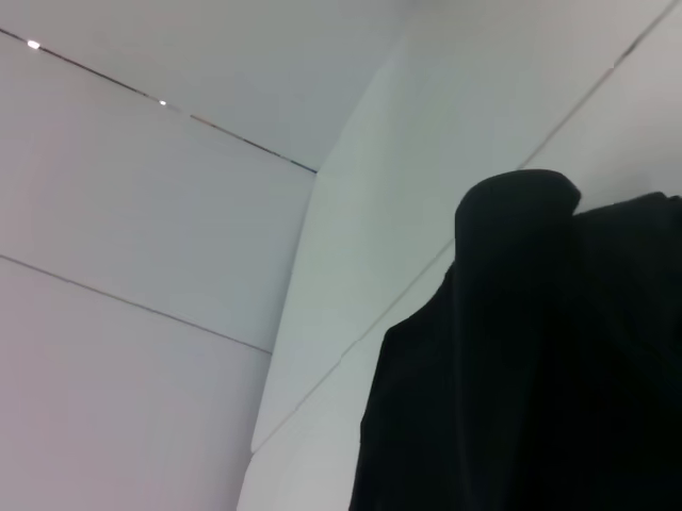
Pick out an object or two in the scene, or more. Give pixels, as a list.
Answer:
- shirt (533, 373)

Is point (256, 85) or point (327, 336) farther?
point (256, 85)

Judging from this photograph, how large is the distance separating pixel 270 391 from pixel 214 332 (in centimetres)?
15.0

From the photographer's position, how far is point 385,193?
2.484 ft

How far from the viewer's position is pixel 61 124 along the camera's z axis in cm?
107.2

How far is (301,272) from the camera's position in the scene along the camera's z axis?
1.048 meters

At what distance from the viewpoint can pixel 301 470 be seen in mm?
649

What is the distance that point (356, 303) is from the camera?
2.268ft

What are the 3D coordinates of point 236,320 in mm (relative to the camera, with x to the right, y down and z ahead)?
(-178, 102, 1031)

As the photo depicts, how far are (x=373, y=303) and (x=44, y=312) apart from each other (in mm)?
530

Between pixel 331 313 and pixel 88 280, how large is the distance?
414 mm

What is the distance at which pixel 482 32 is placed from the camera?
65.0 centimetres

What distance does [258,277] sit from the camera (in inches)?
42.83

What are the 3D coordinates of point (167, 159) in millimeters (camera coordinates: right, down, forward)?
(-312, -171, 1126)

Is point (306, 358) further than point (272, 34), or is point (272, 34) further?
point (272, 34)

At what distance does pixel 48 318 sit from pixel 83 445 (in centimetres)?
18.6

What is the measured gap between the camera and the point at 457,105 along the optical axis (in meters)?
0.631

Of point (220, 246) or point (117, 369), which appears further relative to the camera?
point (220, 246)
